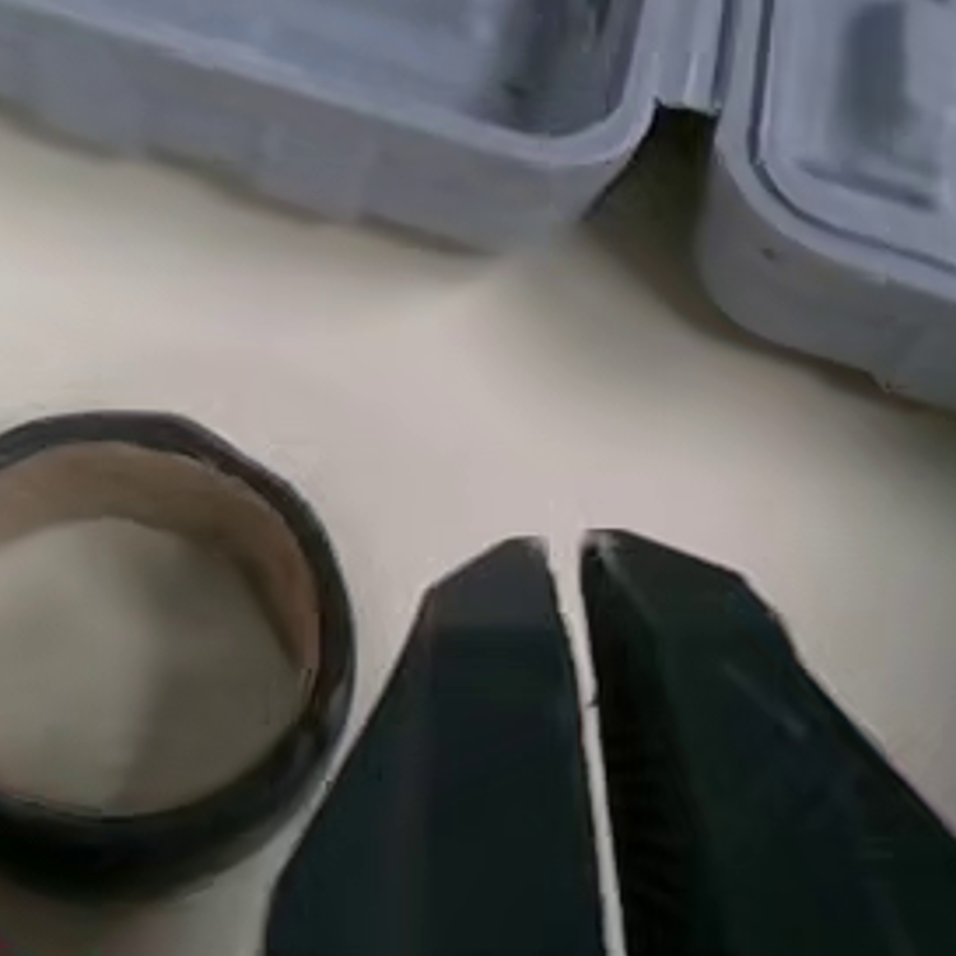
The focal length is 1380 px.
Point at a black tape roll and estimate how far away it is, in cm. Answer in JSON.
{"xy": [124, 463], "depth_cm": 13.2}
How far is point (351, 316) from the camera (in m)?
0.158
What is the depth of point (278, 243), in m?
0.162
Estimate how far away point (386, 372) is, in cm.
15.4
